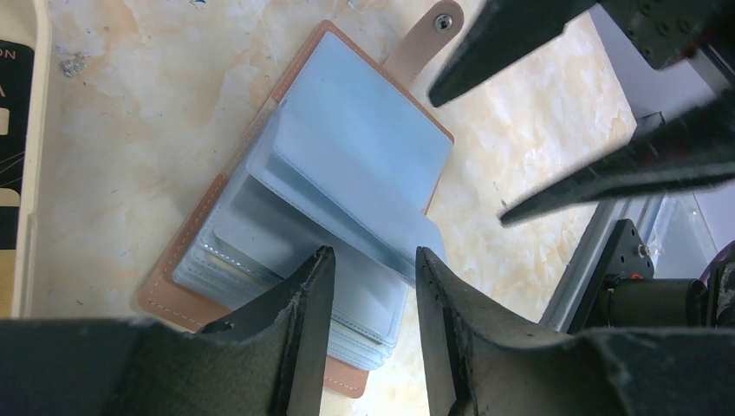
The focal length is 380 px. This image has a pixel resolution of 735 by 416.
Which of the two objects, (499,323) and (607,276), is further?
(607,276)

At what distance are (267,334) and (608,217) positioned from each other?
379 millimetres

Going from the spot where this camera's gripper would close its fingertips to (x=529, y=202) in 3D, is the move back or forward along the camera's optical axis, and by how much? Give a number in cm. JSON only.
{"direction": "back", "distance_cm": 1.9}

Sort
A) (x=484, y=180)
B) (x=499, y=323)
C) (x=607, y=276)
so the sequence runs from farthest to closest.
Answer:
(x=607, y=276)
(x=484, y=180)
(x=499, y=323)

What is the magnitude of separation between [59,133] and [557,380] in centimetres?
16.0

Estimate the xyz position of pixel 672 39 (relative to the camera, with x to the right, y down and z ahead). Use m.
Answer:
(0.104, -0.059, 0.129)

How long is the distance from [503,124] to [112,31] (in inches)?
9.47

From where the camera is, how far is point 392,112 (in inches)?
7.92

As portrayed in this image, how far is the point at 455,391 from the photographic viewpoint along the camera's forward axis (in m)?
0.07

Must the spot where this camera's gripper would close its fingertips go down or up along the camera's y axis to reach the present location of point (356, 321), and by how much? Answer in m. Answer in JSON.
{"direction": "down", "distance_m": 0.028}

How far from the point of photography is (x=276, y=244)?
0.14 metres

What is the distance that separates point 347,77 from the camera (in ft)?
0.61

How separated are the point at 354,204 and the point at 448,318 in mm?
66

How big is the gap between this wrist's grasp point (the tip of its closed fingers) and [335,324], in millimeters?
32

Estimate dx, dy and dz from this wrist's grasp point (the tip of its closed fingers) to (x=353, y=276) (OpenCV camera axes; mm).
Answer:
(-9, 10, 9)

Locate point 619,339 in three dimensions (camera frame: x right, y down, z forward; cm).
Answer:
(2.2, 1.2, 3.3)

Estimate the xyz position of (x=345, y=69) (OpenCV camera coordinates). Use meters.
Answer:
(-0.014, -0.069, 0.188)

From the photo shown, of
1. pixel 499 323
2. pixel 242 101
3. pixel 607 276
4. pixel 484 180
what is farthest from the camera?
pixel 607 276

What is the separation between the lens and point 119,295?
130mm

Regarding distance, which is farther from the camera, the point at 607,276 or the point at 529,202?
the point at 607,276

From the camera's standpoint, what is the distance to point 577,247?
1.043 ft

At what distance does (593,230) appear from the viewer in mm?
337

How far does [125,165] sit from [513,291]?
23.6 cm

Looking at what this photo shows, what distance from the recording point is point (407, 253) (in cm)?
15.0

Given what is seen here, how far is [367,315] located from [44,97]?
127 mm

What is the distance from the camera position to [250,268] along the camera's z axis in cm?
13.5

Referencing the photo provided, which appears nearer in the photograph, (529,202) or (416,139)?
(529,202)
